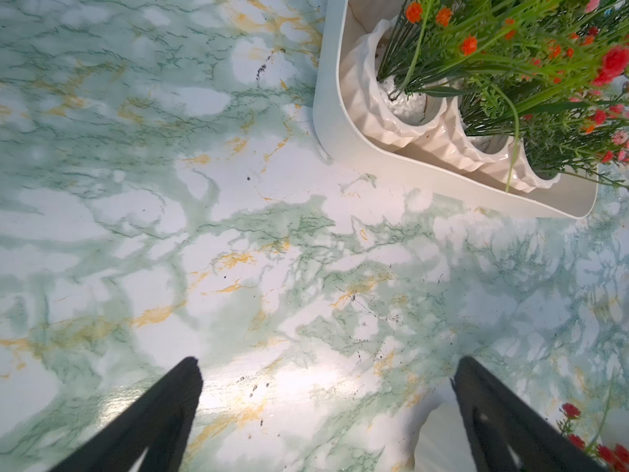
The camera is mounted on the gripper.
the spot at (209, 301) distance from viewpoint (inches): 9
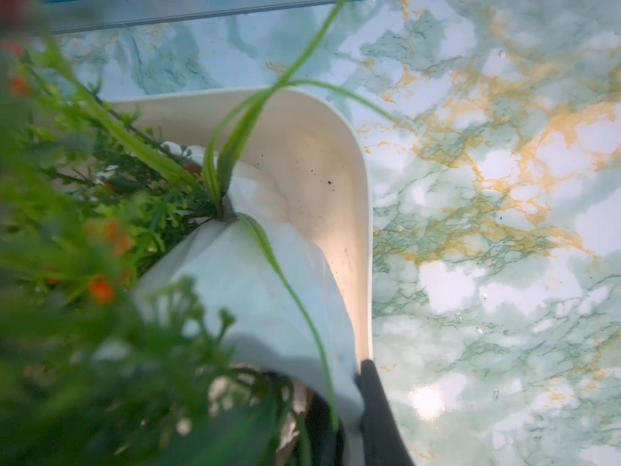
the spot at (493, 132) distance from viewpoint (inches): 8
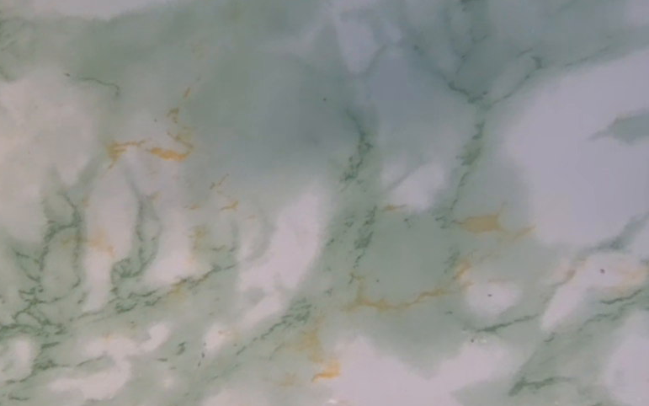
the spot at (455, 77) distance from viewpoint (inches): 6
